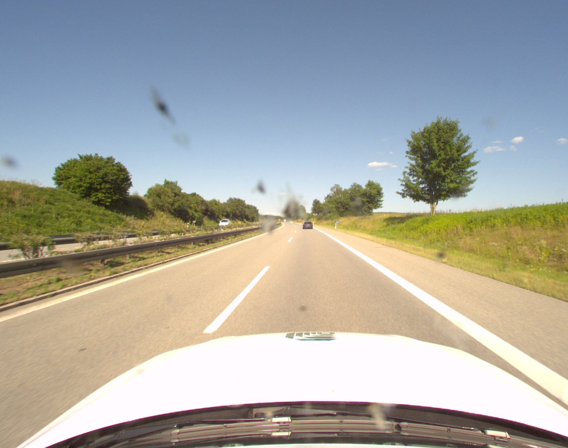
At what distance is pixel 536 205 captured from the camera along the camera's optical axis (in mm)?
16306

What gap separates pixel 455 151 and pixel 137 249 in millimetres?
26369

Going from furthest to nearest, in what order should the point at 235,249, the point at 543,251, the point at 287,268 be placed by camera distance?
1. the point at 235,249
2. the point at 543,251
3. the point at 287,268

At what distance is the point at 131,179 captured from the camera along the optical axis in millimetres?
44839

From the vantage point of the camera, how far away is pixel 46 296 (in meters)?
6.72

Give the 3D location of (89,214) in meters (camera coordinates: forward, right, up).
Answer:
(35.95, -21.87, 1.10)

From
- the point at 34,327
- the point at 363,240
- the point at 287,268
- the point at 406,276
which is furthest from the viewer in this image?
the point at 363,240

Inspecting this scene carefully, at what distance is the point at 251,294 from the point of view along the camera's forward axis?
659 cm

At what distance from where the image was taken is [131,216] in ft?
147

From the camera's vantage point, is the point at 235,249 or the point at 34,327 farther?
the point at 235,249

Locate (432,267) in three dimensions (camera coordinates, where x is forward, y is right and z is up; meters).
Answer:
(9.25, 4.75, -1.35)

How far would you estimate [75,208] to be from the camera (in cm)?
3401

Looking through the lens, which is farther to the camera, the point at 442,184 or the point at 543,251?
the point at 442,184

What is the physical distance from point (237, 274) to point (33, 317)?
183 inches

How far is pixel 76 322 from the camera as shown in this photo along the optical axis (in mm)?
5100

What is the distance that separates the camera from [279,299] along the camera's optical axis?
6018mm

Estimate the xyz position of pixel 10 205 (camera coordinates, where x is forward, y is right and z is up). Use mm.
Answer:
(28071, -23534, 1642)

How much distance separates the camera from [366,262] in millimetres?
10676

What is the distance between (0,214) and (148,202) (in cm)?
2824

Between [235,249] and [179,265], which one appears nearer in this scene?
[179,265]

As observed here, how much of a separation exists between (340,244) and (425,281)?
38.6 feet

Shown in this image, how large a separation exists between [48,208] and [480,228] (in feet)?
122

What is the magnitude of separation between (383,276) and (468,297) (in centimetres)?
253
